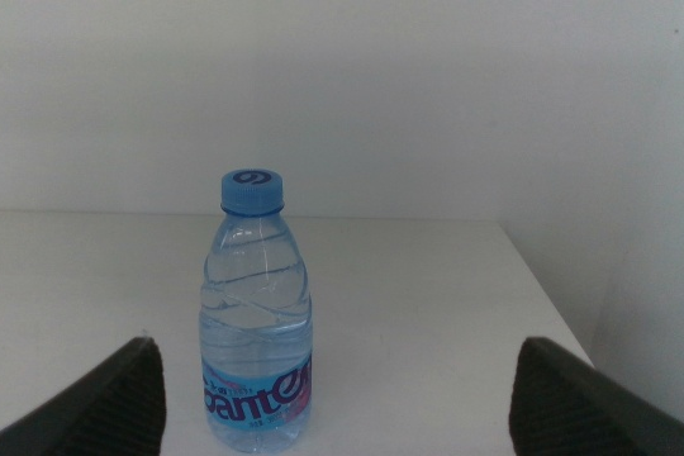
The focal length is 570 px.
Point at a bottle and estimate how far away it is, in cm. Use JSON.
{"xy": [256, 302], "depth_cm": 31.1}
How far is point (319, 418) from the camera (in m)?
0.382
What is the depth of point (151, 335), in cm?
44.9
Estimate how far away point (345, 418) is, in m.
0.383
